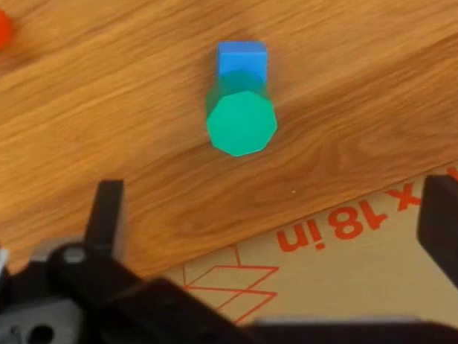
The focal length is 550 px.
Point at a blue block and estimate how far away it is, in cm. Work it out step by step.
Location: (240, 55)
Edge pixels: (218, 59), (267, 62)
Span in the image = sqrt((267 - 218)**2 + (62 - 59)**2) = 49 px
Actual span ~ 3.0 cm
Distance from the camera = focal length * actual span / span in the image = 550 * 3.0 / 49 = 33.7 cm
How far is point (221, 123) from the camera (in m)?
0.305
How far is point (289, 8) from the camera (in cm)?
36.2
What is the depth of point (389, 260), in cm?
37.8
